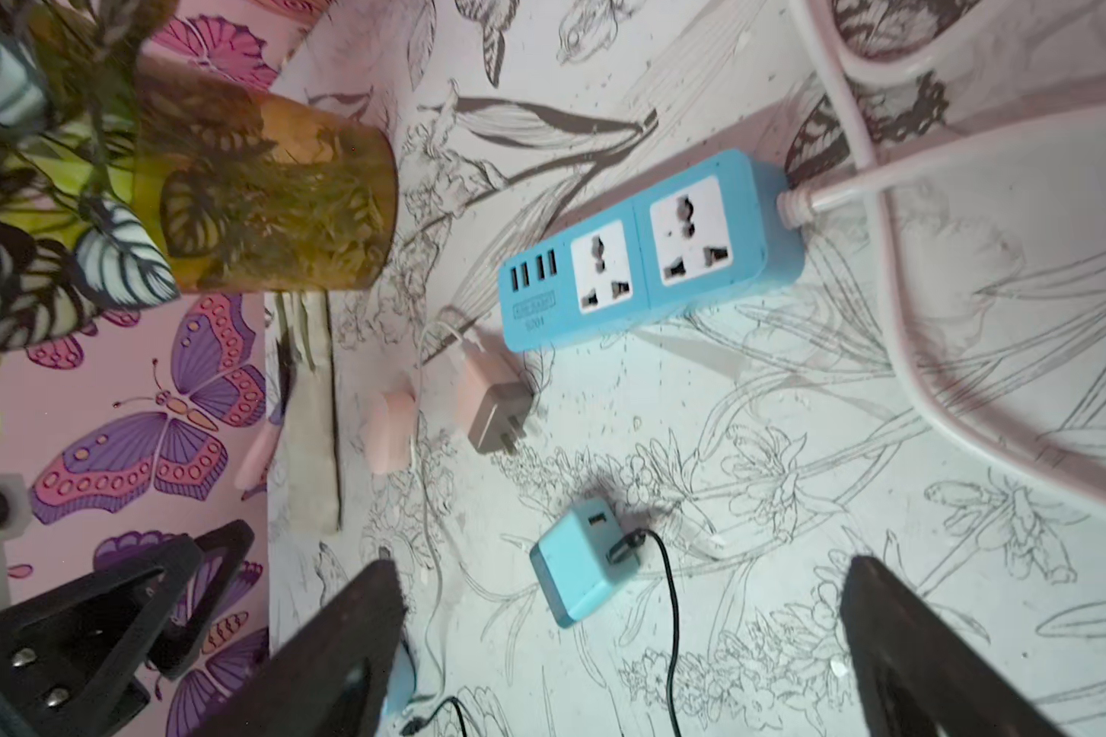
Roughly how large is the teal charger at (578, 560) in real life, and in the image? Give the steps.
Real size ≈ 4.9 cm
Opposite edges: (539, 583), (622, 537)
Size in pixels = √((622 − 539)² + (583 − 537)²) = 95 px
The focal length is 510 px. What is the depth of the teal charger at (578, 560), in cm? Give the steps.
Distance from the camera = focal length × real size / size in pixels = 510 × 4.9 / 95 = 26.3 cm
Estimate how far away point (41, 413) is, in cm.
58.0
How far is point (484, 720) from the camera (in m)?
0.338
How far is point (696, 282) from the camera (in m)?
0.204
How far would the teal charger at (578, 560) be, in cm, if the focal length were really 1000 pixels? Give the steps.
Distance from the camera = focal length × real size / size in pixels = 1000 × 4.9 / 95 = 51.6 cm
